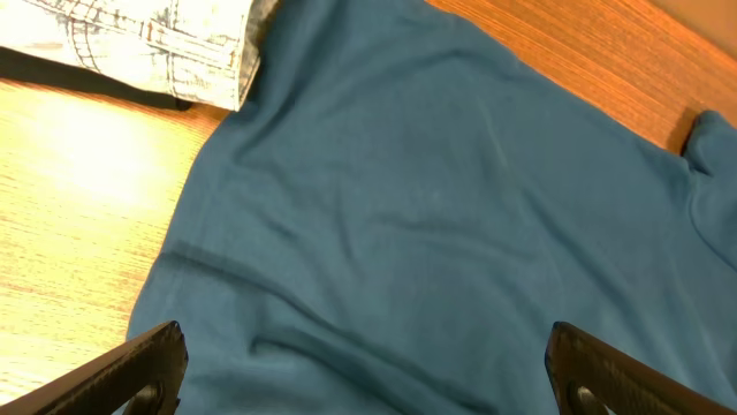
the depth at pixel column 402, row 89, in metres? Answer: Looks like 0.319 metres.
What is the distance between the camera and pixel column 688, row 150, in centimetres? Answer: About 41.0 centimetres.
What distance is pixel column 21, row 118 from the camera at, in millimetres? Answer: I'd say 245 millimetres.
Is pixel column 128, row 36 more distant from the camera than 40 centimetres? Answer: No
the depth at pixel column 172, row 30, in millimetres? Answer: Its depth is about 206 millimetres.
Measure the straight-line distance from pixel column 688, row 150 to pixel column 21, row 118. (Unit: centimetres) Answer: My estimate is 60.7 centimetres.
